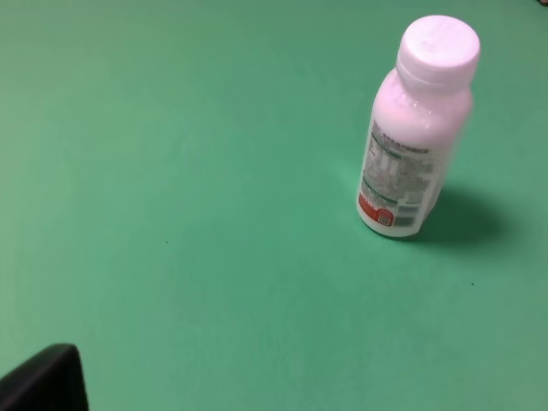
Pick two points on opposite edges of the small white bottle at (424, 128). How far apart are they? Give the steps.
Real span ≈ 4.5 cm
Edges: (373, 109), (455, 140)
Span in pixels = √((455 − 373)² + (140 − 109)²) = 88 px
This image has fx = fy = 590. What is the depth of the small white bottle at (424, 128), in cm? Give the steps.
Distance from the camera = focal length × real span ÷ span in pixels = 590 × 4.5 ÷ 88 = 30.2 cm
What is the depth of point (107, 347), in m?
0.343
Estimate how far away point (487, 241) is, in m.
0.384
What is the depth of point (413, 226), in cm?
37.7
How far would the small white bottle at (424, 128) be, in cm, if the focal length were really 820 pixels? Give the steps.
Distance from the camera = focal length × real span ÷ span in pixels = 820 × 4.5 ÷ 88 = 41.9 cm
